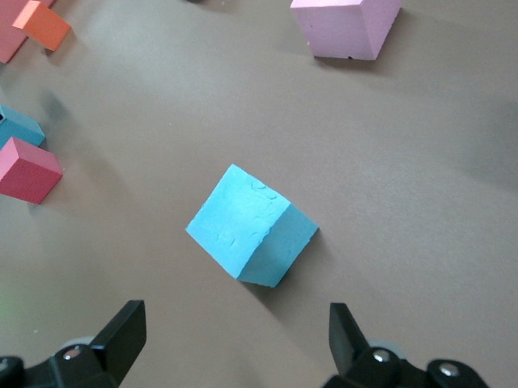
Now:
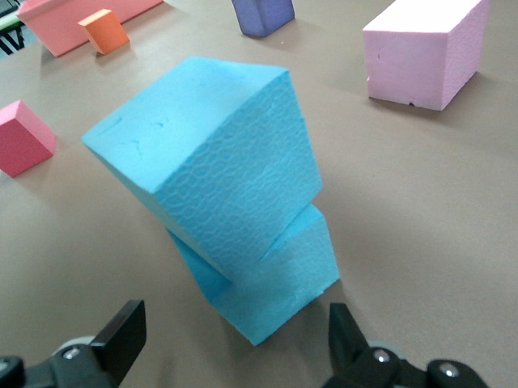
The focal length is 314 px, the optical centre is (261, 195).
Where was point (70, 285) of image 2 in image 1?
[132, 280]
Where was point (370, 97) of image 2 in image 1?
[315, 56]
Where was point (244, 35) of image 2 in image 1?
[184, 0]
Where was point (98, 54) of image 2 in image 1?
[47, 52]
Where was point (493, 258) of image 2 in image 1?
[419, 188]
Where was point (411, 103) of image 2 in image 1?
[349, 57]
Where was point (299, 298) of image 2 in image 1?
[295, 251]
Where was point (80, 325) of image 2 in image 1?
[153, 304]
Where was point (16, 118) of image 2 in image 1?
[20, 156]
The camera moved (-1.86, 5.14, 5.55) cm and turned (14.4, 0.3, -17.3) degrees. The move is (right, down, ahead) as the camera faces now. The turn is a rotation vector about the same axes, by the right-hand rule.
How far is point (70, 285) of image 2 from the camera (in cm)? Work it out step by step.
Same point in image 1: (132, 280)
Lens distortion: small
With the camera's turn undone = (132, 280) rotated by (-14.4, -0.3, 17.3) degrees = (85, 323)
Shift in y = 323 - 285 = 38 px
Pixels from centre = 323 - 195 = 128 px
Depth = (focal length · move down - pixels from centre · move ahead) / shift = (314 · 5.14 - 128 · 5.55) / 38 = (1613.96 - 710.4) / 38 = 903.56 / 38 = 23.8 cm
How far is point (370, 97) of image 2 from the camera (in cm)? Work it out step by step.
Same point in image 1: (315, 56)
Lens distortion: small
With the camera's turn undone = (315, 56) rotated by (-14.4, -0.3, 17.3) degrees = (335, 162)
Shift in y = 162 - 97 = 65 px
Pixels from centre = 162 - 195 = -33 px
Depth = (focal length · move down - pixels from centre · move ahead) / shift = (314 · 5.14 - (-33) · 5.55) / 65 = (1613.96 - (-183.15)) / 65 = 1797.11 / 65 = 27.6 cm
